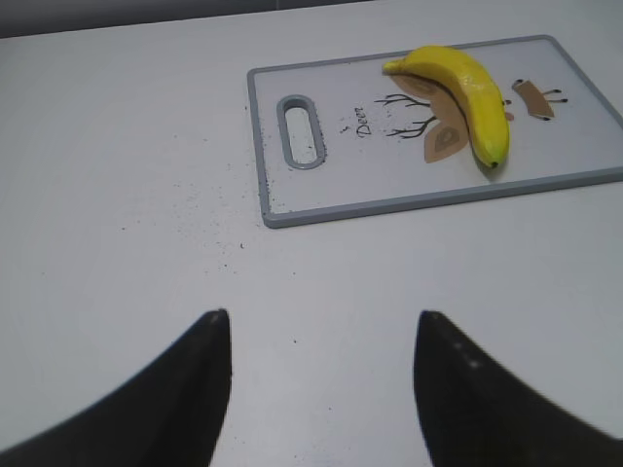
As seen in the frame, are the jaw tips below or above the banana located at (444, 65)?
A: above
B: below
B
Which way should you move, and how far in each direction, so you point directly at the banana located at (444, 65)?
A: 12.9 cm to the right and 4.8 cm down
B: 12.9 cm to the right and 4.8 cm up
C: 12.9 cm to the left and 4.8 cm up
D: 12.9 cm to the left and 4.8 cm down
B
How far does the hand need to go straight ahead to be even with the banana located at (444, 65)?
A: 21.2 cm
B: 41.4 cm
B
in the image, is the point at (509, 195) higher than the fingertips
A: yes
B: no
A
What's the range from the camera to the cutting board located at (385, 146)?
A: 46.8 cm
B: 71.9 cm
A
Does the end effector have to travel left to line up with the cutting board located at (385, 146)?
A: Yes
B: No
B
